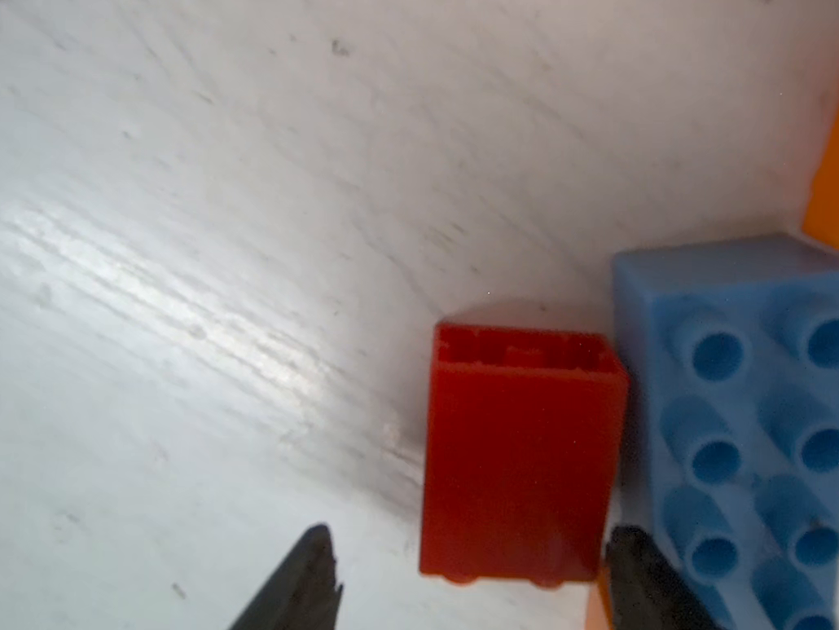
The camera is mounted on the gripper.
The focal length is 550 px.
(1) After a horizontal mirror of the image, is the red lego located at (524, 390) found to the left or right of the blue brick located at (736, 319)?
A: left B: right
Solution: B
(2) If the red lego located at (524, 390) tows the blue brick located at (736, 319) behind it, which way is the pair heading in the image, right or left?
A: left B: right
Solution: A
